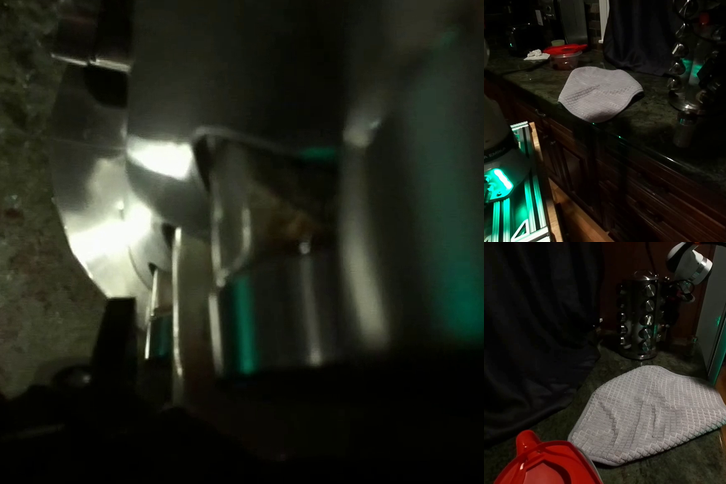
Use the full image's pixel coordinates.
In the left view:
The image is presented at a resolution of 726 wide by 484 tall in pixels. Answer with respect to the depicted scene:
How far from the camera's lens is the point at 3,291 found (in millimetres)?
253

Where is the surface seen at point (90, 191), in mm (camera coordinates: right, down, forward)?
(-63, -21, 249)

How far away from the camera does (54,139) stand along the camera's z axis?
0.835 feet

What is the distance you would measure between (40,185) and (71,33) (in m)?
0.090

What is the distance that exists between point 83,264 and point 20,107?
0.263 ft

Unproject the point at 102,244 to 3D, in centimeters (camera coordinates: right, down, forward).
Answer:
(-5.8, 0.1, 24.7)

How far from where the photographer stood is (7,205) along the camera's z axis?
26.0 cm

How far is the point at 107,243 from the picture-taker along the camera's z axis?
24.7cm

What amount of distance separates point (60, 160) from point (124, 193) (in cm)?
3.4

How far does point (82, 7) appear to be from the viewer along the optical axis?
189mm

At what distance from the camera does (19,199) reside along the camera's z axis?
26.1 cm

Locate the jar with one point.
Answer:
[274, 205]

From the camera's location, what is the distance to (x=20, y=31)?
0.275 metres

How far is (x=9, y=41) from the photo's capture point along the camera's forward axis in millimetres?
273
